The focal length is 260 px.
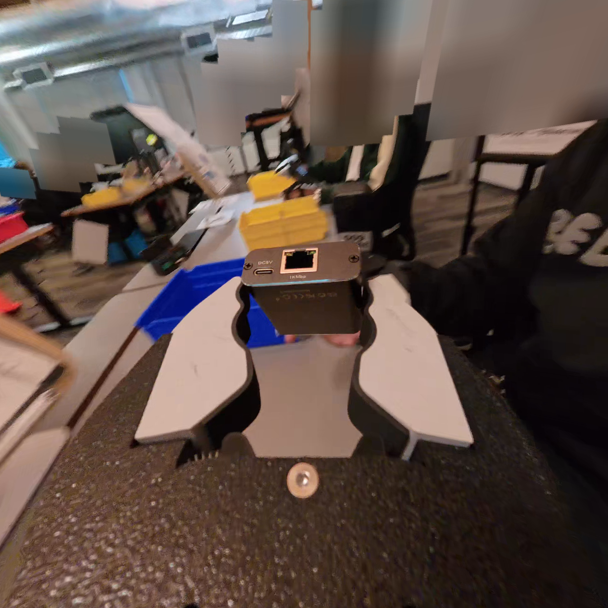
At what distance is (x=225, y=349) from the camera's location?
8.3 cm

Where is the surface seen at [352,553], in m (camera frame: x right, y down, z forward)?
(0.008, 0.039, 0.041)

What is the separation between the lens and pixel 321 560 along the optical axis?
40mm

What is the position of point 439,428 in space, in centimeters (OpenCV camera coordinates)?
(3.2, 3.0, 6.2)

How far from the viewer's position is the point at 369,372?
0.249 feet

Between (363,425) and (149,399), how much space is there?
59 millimetres

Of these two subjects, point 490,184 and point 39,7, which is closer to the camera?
point 490,184

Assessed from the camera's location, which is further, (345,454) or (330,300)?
(345,454)

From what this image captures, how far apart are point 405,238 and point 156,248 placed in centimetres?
116.1

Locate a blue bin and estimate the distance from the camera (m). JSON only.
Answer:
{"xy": [193, 295], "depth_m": 0.642}

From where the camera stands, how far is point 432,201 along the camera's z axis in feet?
10.52

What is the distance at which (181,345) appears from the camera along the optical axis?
85mm

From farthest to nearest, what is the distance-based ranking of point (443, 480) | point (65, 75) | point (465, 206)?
point (65, 75) → point (465, 206) → point (443, 480)

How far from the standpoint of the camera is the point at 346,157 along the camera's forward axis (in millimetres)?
1299

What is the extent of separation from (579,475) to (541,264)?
0.26 meters

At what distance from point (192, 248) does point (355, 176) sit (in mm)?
810

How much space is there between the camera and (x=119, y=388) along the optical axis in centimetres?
7.1

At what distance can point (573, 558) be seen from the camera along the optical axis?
0.04m

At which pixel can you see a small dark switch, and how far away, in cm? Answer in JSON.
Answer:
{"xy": [305, 288], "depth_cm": 11.4}
